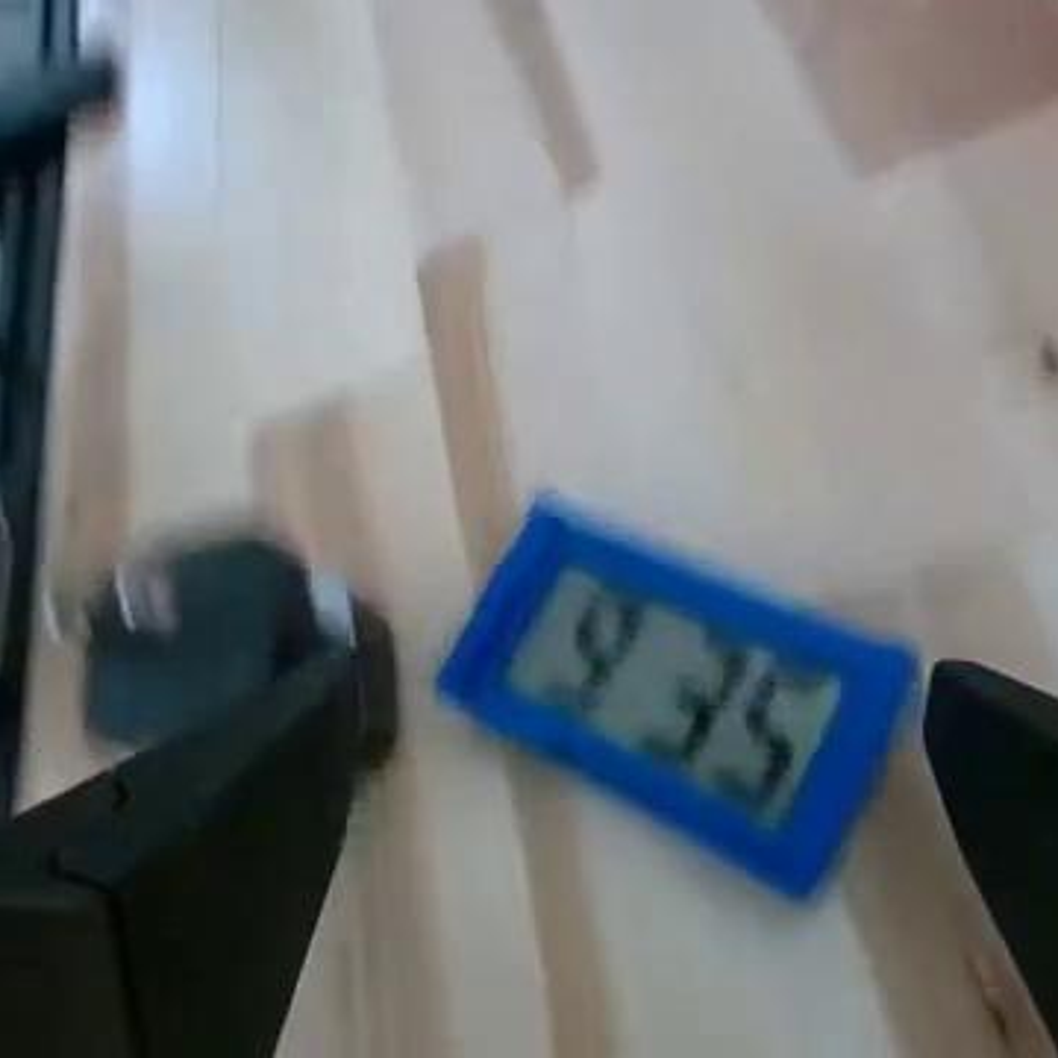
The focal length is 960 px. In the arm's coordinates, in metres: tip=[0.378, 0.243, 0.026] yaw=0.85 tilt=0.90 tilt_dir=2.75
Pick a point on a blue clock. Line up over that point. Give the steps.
Blue clock: at (718, 703)
Spot straight below the gripper: (708, 749)
Error right in the image ≈ 0.001 m
Error up in the image ≈ 0.006 m
Image right, in the arm's axes = (cos(yaw), sin(yaw)) = (cos(0.85), sin(0.85)) = (0.660, 0.751)
Image up, in the arm's axes = (-sin(yaw), cos(yaw)) = (-0.751, 0.660)
Move = error right × image right + error up × image up = 0.001 × (0.660, 0.751) + 0.006 × (-0.751, 0.660) = (-0.004, 0.005) m
Target = tip + move = (0.378, 0.243) + (-0.004, 0.005) = (0.374, 0.248) m
Length of the move = √((-0.004)² + 0.005²) = 0.006 m
Already lined up (within 0.02 m)? 0.006 < 0.02, so yes
